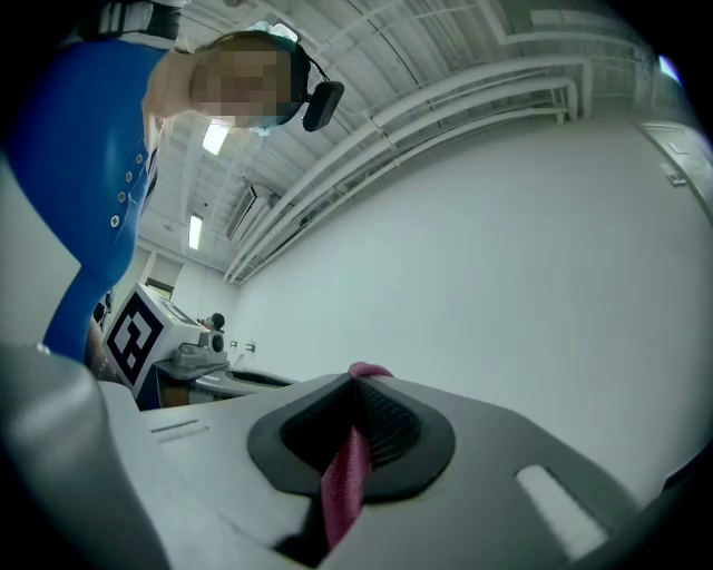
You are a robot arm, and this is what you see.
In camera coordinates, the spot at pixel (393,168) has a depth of one hundred forty centimetres.
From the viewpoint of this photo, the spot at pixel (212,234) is two hundred forty-nine centimetres away.
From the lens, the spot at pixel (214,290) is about three hundred thirty-eight centimetres away.
